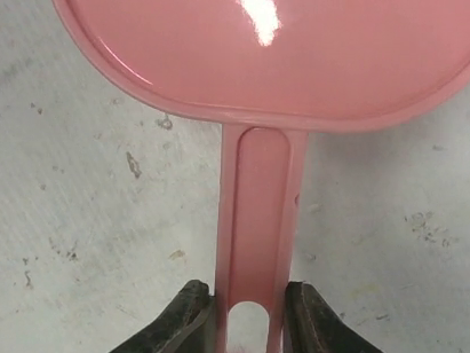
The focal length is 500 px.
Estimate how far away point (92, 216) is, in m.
0.219
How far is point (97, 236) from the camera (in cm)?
22.2
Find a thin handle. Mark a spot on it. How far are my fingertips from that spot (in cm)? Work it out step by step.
Where the fingertips would meet: pixel (249, 294), depth ≈ 14.9 cm
Thin handle: pixel (264, 153), depth ≈ 13.4 cm
Ahead = object depth - fingertip depth = 13.4 - 14.9 = -1.5 cm
Right of the fingertips ≈ 0.4 cm
Down from the fingertips ≈ -4.0 cm
Total distance = √(ahead² + right² + down²) = √((-1.5)² + 0.4² + (-4.0)²) = 4.3 cm
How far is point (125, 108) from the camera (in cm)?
20.2
